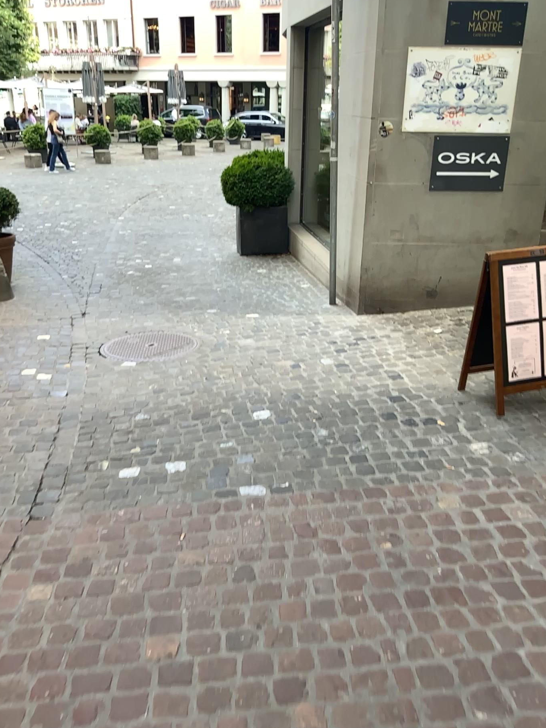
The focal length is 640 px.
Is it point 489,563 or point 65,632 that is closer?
point 65,632

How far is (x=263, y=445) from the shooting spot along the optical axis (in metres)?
3.17

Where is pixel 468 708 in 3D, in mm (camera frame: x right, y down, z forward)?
(515, 906, 1696)

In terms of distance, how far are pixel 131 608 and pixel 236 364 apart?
2290 mm

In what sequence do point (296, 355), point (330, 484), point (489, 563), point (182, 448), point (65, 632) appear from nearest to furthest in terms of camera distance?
point (65, 632) < point (489, 563) < point (330, 484) < point (182, 448) < point (296, 355)

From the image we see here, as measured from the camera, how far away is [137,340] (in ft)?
15.6

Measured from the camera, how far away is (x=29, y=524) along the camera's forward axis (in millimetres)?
2586

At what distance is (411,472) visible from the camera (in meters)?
2.86

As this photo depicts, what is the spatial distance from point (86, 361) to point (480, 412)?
2.57m

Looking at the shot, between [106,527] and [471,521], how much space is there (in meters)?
1.42

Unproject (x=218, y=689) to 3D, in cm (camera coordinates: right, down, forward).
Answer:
(-15, 90, 178)

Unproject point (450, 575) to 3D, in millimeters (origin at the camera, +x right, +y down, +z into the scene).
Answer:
(606, 722, 2196)

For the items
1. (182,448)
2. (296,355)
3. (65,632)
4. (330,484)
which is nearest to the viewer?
(65,632)

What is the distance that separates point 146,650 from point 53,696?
28 cm

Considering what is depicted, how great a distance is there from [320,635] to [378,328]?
3.17 m

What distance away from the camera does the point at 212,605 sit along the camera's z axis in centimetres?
211

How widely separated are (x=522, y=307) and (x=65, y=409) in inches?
101

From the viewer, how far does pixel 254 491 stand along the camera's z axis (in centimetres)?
278

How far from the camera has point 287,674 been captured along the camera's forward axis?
1.82 m

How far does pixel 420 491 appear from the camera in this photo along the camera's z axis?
269cm

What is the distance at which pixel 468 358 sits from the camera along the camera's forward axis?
362 centimetres

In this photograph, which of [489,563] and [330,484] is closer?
[489,563]

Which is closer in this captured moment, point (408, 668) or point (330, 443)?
point (408, 668)
